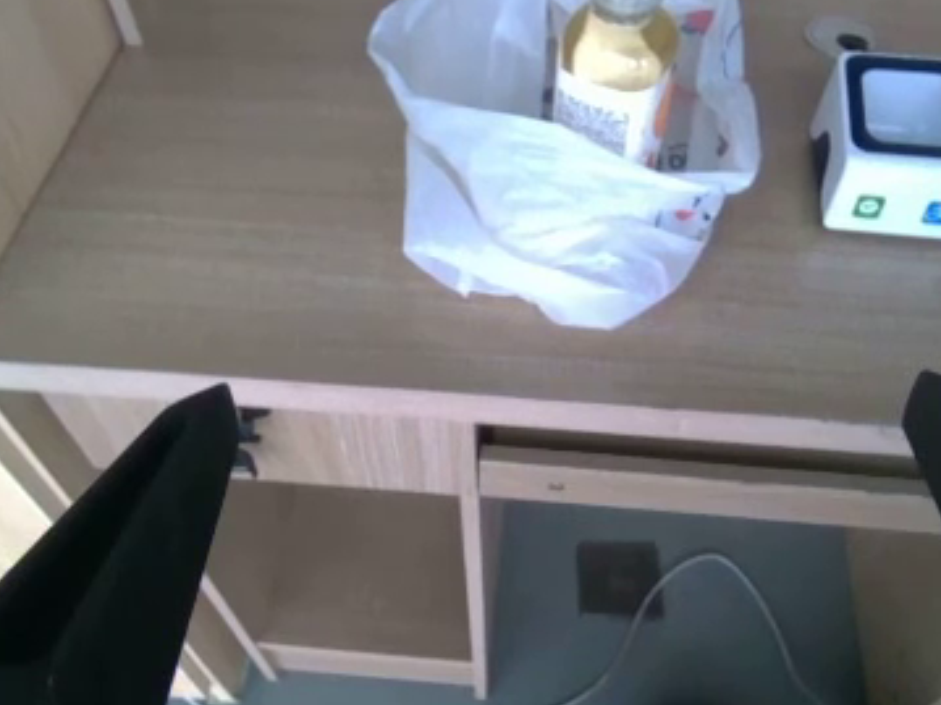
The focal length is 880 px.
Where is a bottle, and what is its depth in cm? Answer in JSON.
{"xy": [612, 98], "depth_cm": 48.0}
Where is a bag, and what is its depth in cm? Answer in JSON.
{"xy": [567, 229], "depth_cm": 49.6}
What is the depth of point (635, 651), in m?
1.15
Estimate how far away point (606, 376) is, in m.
0.52
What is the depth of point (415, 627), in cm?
105.7
